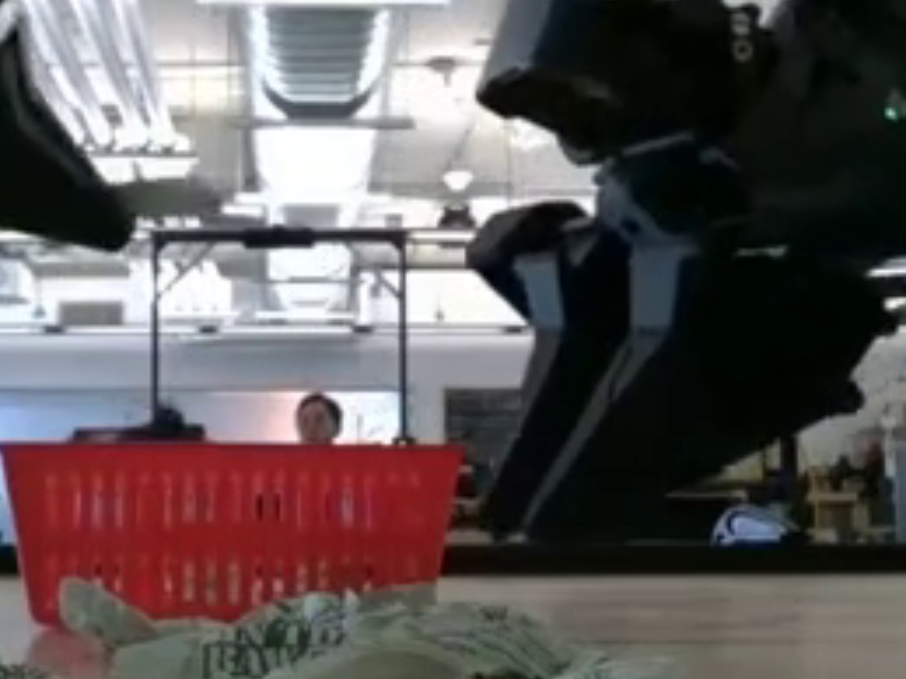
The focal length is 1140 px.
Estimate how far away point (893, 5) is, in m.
0.28
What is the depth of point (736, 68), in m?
0.26
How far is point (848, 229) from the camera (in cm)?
24.7
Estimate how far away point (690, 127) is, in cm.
27.2
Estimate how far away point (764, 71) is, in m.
0.27
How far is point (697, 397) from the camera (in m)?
0.27
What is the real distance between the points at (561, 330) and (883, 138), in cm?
10.9
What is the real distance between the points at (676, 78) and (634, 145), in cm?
3.3
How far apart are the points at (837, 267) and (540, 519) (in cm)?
8.5
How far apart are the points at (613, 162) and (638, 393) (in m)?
0.08
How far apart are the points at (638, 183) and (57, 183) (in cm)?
18.3
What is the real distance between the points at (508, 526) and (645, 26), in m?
0.13
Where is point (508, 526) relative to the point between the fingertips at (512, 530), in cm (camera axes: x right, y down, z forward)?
0.1, 0.0, 1.1
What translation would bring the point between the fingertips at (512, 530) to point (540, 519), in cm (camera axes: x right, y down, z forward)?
0.4, -0.4, -1.5
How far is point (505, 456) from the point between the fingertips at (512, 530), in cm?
2.2
